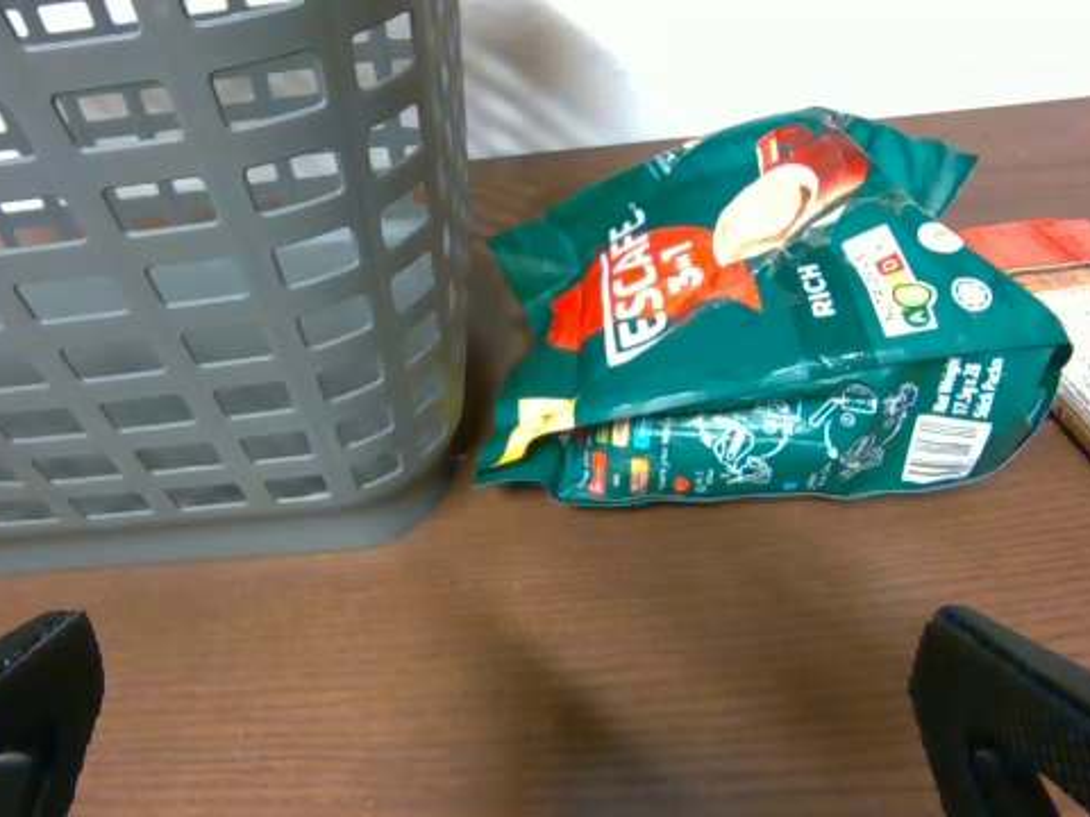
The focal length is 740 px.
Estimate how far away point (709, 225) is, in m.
0.338
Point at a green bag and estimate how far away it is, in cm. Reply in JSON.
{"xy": [791, 350], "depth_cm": 25.2}
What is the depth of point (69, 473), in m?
0.256
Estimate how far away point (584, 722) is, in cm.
24.0
